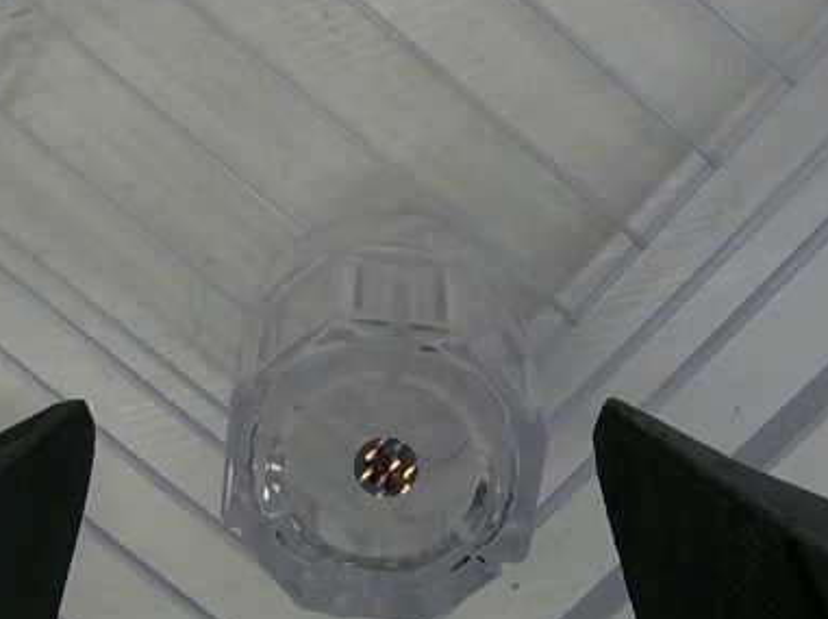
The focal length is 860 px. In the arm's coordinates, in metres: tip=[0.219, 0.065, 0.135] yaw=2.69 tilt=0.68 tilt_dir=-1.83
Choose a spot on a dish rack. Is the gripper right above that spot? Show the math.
Dish rack: pixel (16, 51)
Going straight down, the gripper lands at: (350, 373)
Error right in the picture ~ -0.123 m
Error up in the picture ~ 0.068 m
Picture right, in the arm's axes = (cos(yaw), sin(yaw)) = (cos(2.69), sin(2.69)) = (-0.900, 0.436)
Picture up, in the arm's axes = (-sin(yaw), cos(yaw)) = (-0.436, -0.900)
Move = error right * picture right + error up * picture up = -0.123 * (-0.900, 0.436) + 0.068 * (-0.436, -0.900) = (0.081, -0.115) m
Target = tip + move = (0.219, 0.065) + (0.081, -0.115) = (0.300, -0.050) m
Distance to move = sqrt(0.081**2 + (-0.115)**2) = 0.141 m
Lined up (within 0.02 m)? 0.141 >= 0.02, so no
